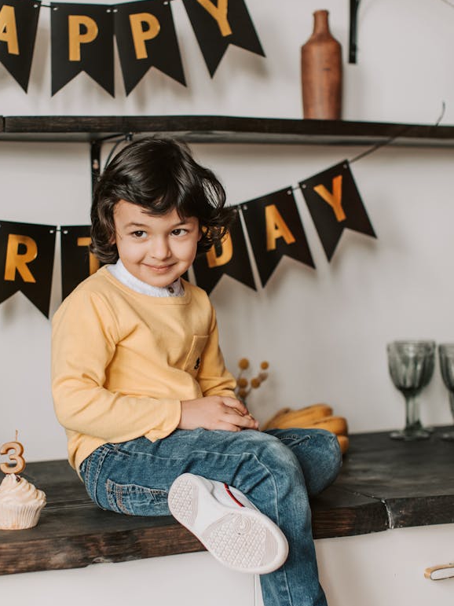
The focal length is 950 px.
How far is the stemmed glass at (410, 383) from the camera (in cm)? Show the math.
Edges: (411, 340), (411, 440)
Actual size ~ 22.1 cm
Apparent size = 440 - 340 = 100 px
Distance from the camera = focal length * actual size / apparent size = 950 * 22.1 / 100 = 209.9 cm
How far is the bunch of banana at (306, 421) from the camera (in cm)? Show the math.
Edges: (269, 420), (348, 446)
Actual size ~ 17.0 cm
Apparent size = sqrt((348 - 269)**2 + (446 - 420)**2) = 83 px
Distance from the camera = focal length * actual size / apparent size = 950 * 17.0 / 83 = 194.6 cm
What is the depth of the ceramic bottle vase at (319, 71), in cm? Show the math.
Edges: (321, 10), (321, 119)
Actual size ~ 23.0 cm
Apparent size = 119 - 10 = 109 px
Distance from the camera = focal length * actual size / apparent size = 950 * 23.0 / 109 = 200.5 cm
